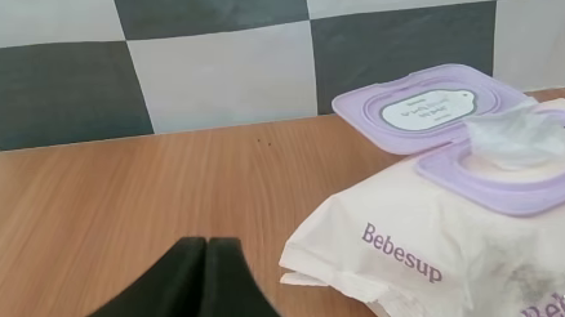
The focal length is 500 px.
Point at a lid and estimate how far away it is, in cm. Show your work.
Pixel: (413, 114)
Edges: (358, 129), (508, 86)
Size in pixels = sqrt((508 - 358)**2 + (129 - 86)**2) = 156 px
Actual size ~ 9.2 cm
Depth = focal length * actual size / size in pixels = 500 * 9.2 / 156 = 29.5 cm
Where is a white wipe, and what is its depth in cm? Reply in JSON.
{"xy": [505, 306], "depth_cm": 18.4}
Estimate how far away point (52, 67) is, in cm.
43.4
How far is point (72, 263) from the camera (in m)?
0.32
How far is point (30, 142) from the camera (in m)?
0.47
